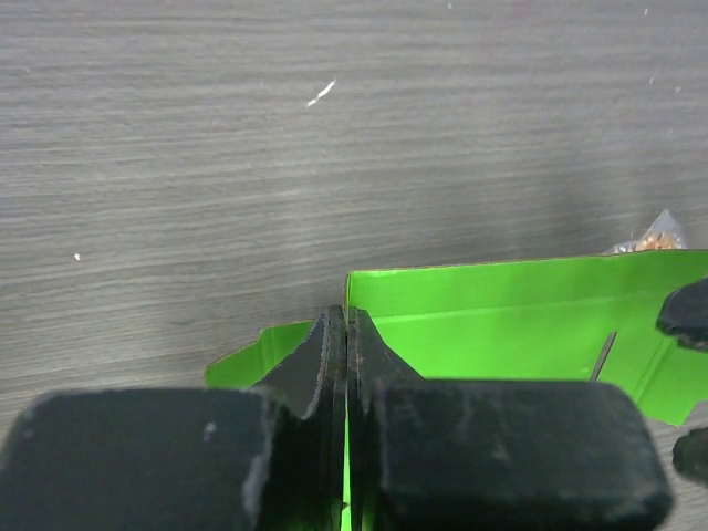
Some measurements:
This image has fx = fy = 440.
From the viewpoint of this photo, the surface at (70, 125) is 23 cm away.
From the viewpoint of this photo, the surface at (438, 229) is 25 cm away.
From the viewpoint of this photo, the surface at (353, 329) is 12 cm away.
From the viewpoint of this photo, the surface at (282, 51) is 26 cm away.
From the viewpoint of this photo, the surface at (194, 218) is 23 cm away.
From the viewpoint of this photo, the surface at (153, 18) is 25 cm away.
